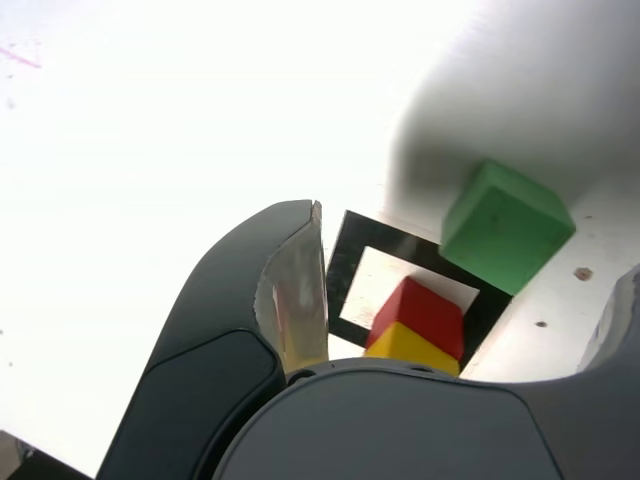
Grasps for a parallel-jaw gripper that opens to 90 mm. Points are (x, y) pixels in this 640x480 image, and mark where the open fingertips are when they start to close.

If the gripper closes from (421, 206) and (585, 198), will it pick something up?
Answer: Yes

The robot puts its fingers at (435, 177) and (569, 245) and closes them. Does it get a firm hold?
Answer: Yes

